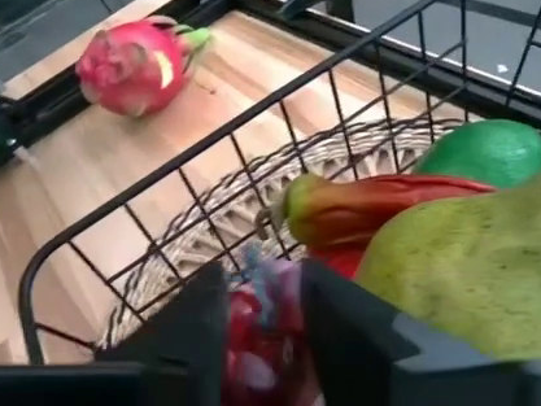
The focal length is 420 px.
(1) Where along the depth axis is the dragon fruit, counting from the camera? Roughly is fine.
Solution: 0.37 m.
(2) Could you tell me the width of the dragon fruit? Roughly is fine.
Solution: 0.09 m.
